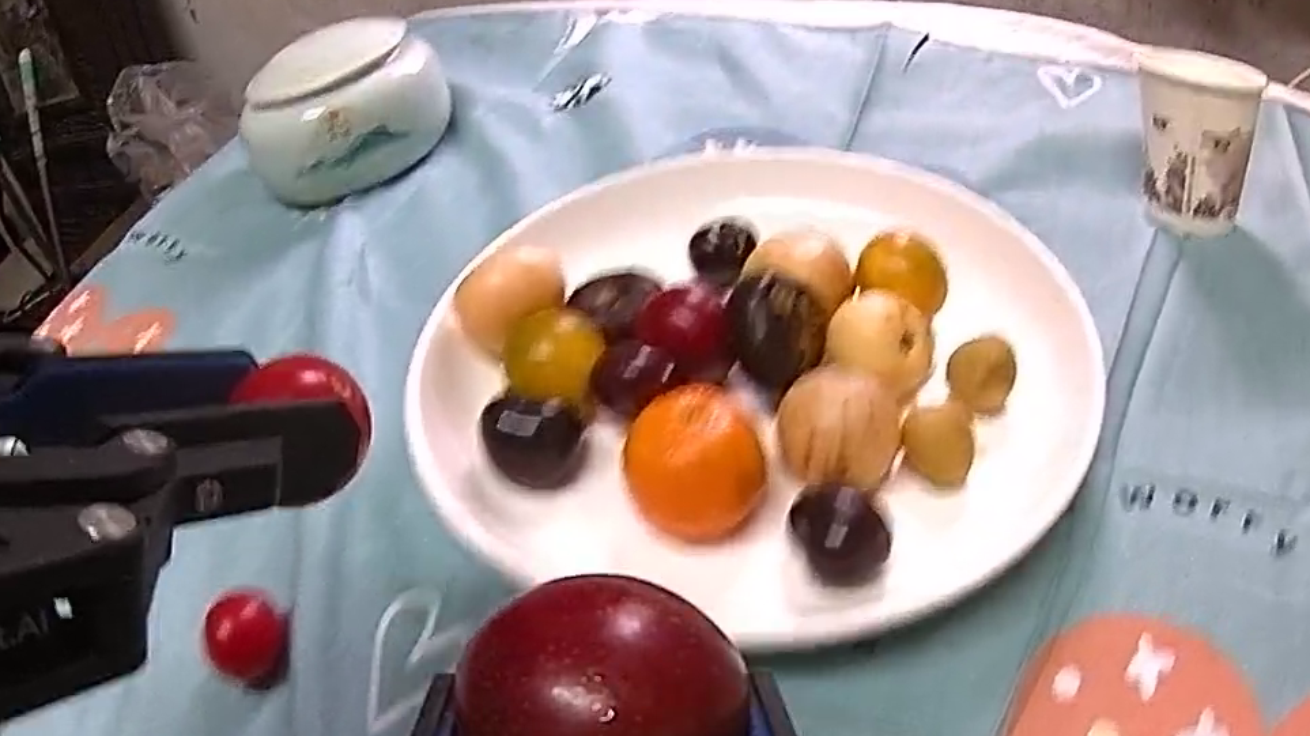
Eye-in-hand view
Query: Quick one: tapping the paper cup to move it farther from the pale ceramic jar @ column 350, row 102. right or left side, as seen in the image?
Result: left
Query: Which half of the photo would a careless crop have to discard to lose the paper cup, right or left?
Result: right
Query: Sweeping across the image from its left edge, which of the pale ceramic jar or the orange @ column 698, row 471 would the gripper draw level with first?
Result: the pale ceramic jar
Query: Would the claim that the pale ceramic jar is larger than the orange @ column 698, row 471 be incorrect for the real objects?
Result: no
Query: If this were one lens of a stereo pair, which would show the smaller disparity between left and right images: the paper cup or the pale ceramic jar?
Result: the pale ceramic jar
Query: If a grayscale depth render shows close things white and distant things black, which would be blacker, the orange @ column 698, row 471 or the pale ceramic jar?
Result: the pale ceramic jar
